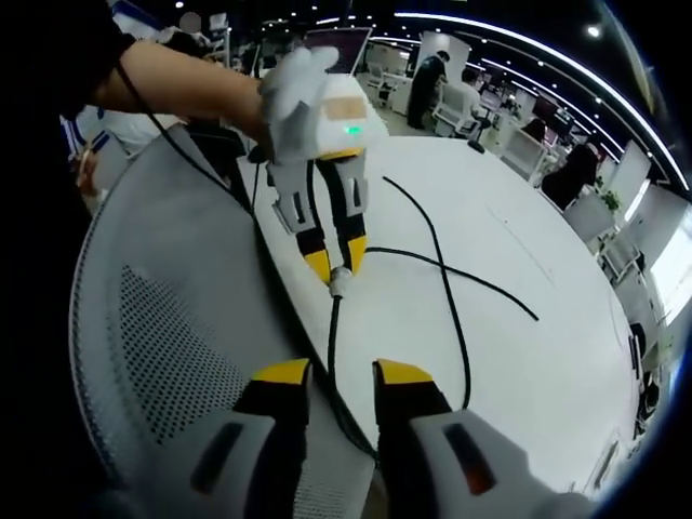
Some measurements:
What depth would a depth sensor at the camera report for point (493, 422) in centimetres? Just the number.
21.9
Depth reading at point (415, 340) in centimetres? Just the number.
29.7
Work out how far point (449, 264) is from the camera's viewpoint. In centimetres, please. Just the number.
39.4
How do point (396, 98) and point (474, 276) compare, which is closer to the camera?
point (474, 276)
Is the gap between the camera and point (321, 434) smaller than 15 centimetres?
no
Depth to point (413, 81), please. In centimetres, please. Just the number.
272.5
